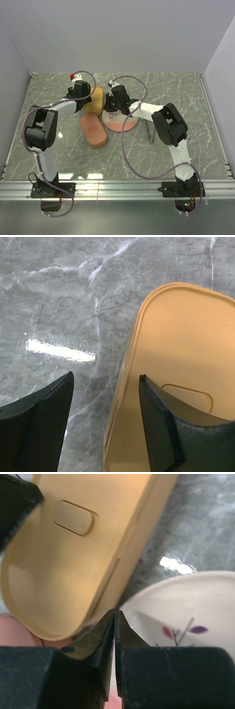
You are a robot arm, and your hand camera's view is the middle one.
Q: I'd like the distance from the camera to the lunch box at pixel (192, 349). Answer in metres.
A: The camera is 0.159 m from the lunch box at pixel (192, 349).
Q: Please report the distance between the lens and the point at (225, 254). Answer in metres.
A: Somewhere near 0.222 m.
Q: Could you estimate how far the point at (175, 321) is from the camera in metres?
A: 0.159 m from the camera.
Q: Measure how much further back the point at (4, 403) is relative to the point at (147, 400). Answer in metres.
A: The point at (4, 403) sits 0.075 m further back.
